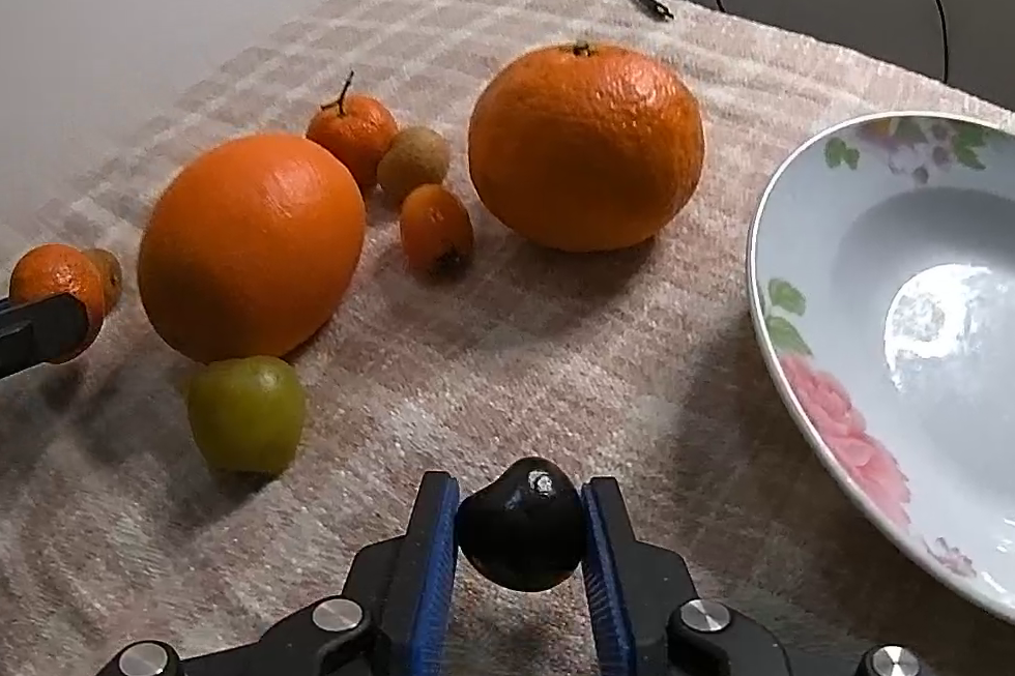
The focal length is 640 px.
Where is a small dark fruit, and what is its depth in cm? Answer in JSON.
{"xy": [522, 525], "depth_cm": 10.9}
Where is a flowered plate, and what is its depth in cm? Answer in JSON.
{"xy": [1005, 371], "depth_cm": 14.6}
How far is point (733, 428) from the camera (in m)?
0.156
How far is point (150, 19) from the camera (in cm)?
32.1
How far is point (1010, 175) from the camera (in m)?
0.170
